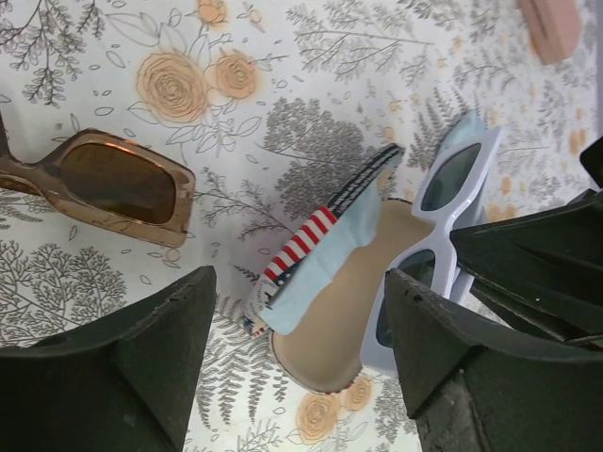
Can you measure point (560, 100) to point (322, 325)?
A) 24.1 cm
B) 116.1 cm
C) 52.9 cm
C) 52.9 cm
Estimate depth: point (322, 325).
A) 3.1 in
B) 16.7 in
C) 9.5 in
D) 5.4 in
C) 9.5 in
